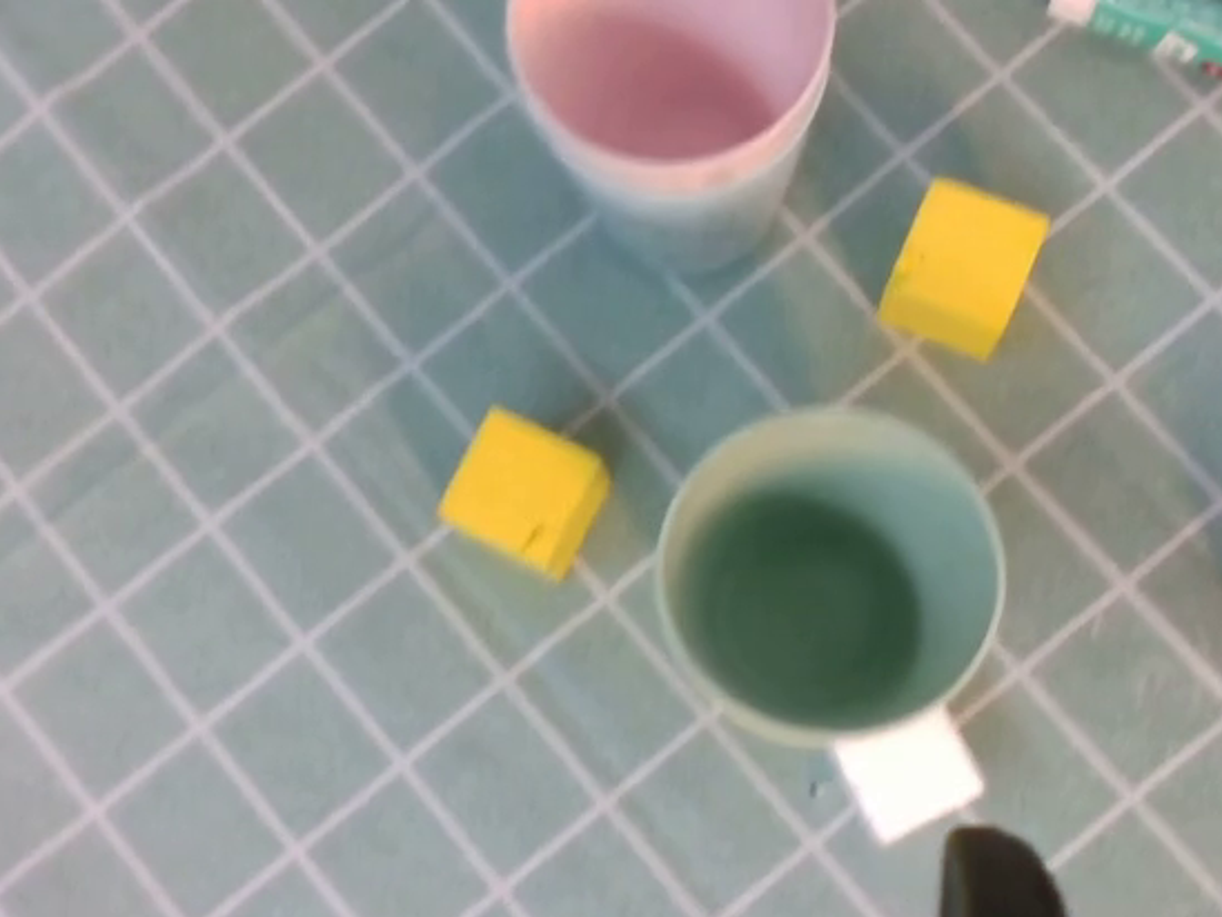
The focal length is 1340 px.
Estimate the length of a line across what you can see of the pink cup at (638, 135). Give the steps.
Actual span ~ 6.6 cm
Edges: (544, 135), (804, 135)
Span in the image = 804 - 544 = 260 px
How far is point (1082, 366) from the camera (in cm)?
41.6
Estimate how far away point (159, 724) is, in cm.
41.3
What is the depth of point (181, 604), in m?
0.42
